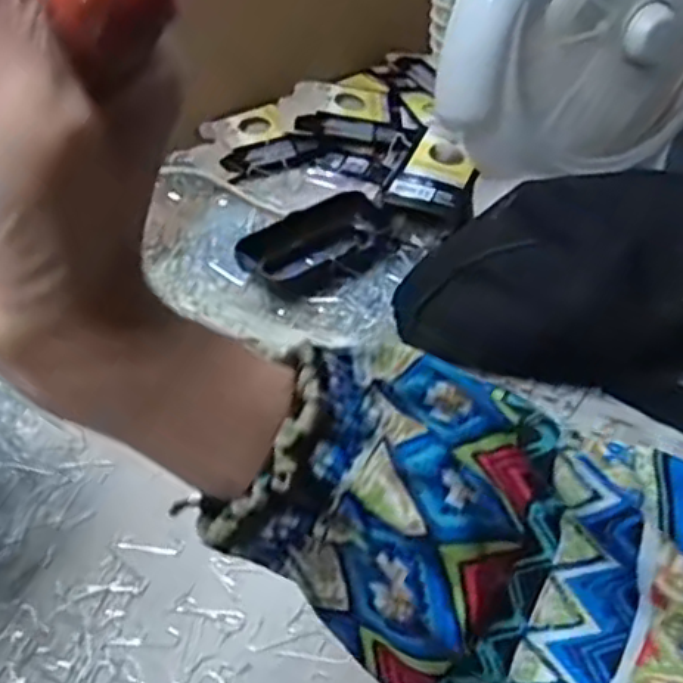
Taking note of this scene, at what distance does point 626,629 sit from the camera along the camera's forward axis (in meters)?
0.25

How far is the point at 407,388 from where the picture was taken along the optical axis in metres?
0.28

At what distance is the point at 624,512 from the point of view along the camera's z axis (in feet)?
0.81

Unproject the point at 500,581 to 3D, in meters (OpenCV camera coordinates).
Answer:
(0.047, 0.071, 0.258)

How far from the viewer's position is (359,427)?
250 millimetres

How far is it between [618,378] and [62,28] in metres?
0.39

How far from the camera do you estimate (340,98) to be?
69.9 centimetres

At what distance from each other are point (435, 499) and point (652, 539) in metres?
0.06

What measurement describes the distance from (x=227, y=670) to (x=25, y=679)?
3.51 inches

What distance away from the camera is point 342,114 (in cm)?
68.4

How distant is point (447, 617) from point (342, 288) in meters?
0.34

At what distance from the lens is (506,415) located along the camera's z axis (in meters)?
0.26

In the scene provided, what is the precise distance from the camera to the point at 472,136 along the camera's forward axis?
22.51 inches

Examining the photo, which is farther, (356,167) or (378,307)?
(356,167)

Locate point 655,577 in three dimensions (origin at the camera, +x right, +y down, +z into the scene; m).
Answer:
(0.086, 0.065, 0.240)

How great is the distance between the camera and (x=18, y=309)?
212 millimetres

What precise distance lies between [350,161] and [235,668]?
413mm

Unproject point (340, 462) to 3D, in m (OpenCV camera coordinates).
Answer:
(-0.001, 0.035, 0.246)

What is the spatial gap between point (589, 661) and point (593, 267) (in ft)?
0.88
